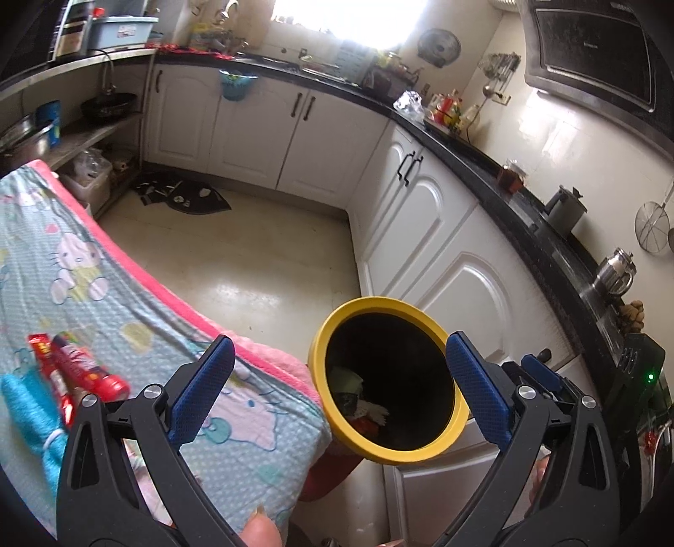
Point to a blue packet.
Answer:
(25, 404)

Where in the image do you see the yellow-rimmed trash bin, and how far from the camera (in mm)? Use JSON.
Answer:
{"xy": [314, 358], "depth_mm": 310}

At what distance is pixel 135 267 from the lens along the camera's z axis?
0.782ft

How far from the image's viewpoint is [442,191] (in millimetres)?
662

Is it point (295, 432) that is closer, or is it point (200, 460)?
point (200, 460)

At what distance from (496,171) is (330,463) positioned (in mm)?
1026

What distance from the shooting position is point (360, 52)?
4.060 feet

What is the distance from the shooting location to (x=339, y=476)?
41.7cm

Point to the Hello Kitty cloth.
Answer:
(97, 269)

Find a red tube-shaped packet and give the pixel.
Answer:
(91, 368)

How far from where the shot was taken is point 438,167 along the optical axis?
2.283 feet

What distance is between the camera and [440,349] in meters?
0.423

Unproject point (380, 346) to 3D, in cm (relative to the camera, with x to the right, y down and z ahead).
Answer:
(8.4, 15.1, 47.6)

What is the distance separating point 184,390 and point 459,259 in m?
0.583

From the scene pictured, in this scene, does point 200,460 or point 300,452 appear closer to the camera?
point 200,460

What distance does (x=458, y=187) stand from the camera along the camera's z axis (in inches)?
23.41

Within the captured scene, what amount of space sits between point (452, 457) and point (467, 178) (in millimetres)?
610

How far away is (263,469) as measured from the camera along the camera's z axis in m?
0.160

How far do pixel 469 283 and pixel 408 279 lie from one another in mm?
248

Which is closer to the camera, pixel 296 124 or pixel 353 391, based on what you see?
pixel 353 391

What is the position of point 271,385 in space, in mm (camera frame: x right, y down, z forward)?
(-60, 109, 219)
